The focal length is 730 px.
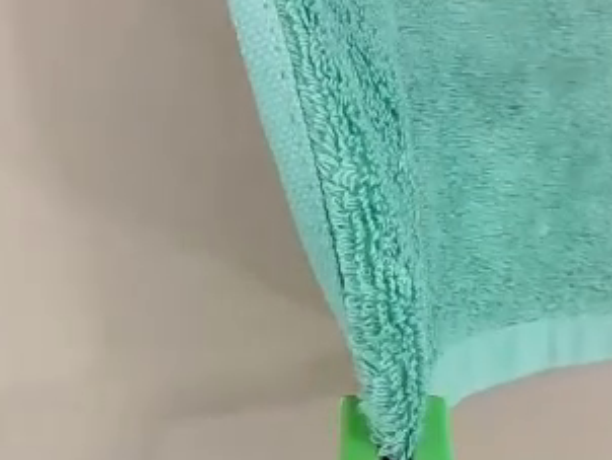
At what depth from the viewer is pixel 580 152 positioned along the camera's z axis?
20.5cm

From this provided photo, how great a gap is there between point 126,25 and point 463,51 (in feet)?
0.30

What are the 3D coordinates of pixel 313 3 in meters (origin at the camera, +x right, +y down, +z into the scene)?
(0.001, -0.041, 0.127)

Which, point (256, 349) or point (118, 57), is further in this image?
point (256, 349)

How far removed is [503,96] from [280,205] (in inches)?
2.74

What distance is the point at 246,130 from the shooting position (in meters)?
0.20

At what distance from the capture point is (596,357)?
0.23 metres

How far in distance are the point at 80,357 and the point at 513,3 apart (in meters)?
0.16

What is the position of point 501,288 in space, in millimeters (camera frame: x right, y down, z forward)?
(59, 18, 217)

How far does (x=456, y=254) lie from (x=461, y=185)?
2.1 cm

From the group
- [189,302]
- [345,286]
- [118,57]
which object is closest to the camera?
[345,286]

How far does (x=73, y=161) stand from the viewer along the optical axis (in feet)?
0.65

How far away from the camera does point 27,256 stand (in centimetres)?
20.4

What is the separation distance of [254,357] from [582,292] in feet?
0.34

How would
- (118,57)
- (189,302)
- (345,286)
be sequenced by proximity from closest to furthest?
(345,286) < (118,57) < (189,302)

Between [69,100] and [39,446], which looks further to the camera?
[39,446]

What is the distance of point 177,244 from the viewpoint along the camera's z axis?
0.21m

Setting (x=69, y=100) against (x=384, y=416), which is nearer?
(x=384, y=416)

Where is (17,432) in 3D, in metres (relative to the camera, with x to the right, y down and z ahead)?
(-0.096, 0.065, 0.222)

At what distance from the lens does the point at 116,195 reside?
0.20 m

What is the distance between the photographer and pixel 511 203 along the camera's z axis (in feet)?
0.68

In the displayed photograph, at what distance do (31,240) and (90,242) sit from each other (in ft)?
0.06

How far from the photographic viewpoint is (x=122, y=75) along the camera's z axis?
19.1cm
